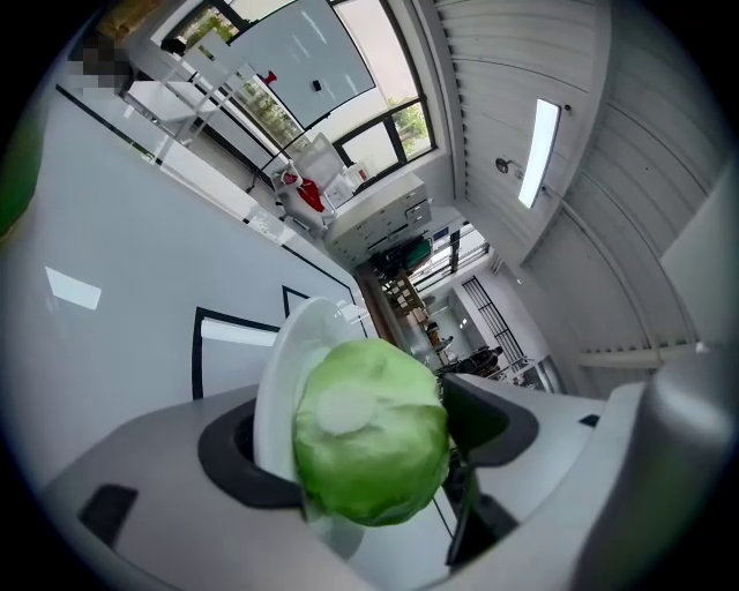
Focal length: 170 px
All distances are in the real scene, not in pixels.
[INFO] the spot at [346, 207]–the spot at [371, 186] distance: 0.56m.
[INFO] the spot at [319, 234] distance from viewpoint: 2.65m.
[INFO] distance from the spot at [349, 245] to the spot at [439, 227]: 2.51m.
[INFO] depth of the spot at [349, 245]: 2.83m.
[INFO] the spot at [408, 244] distance from viewpoint: 3.33m.
[INFO] the spot at [439, 227] vs the spot at [352, 233] farther: The spot at [439, 227].
